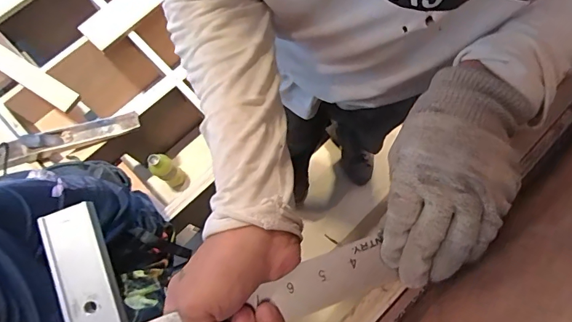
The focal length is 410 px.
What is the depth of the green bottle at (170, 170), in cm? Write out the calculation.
Opposite edges: (148, 156), (188, 185)
True size: about 15.1 cm
Apparent size = sqrt((188 - 148)^2 + (185 - 156)^2) = 49 px
Depth = focal length * true size / apparent size = 410 * 15.1 / 49 = 126.3 cm
